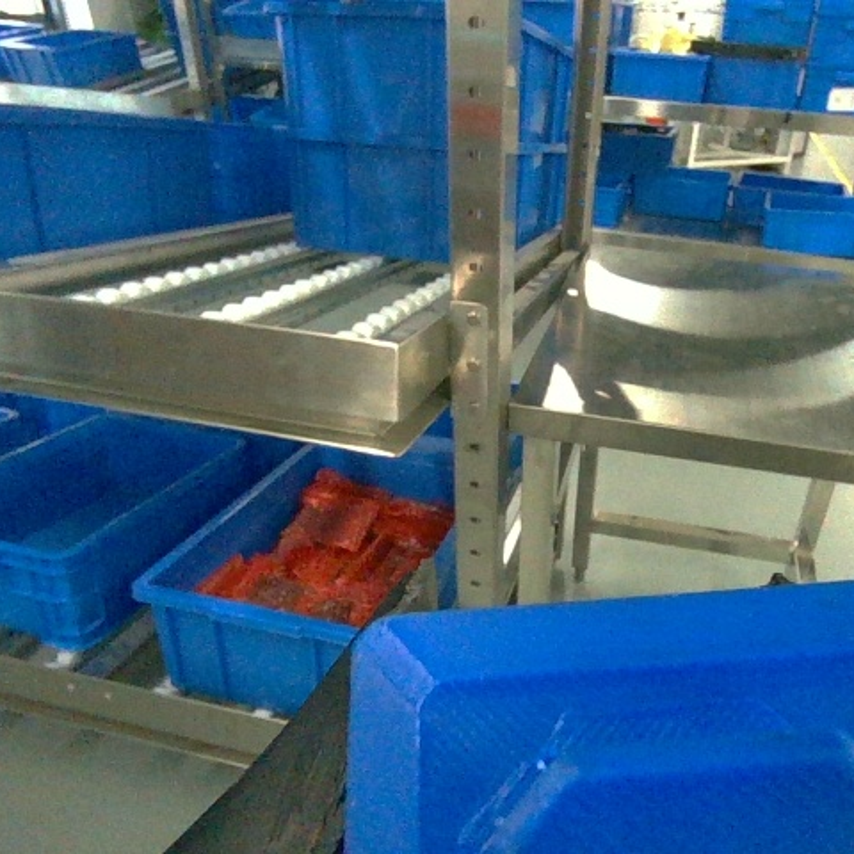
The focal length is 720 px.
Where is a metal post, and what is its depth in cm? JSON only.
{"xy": [483, 27], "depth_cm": 56.4}
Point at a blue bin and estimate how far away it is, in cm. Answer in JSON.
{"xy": [748, 719], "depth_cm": 6.5}
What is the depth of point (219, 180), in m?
1.114
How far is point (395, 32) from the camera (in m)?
0.927
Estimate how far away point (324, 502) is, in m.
1.235
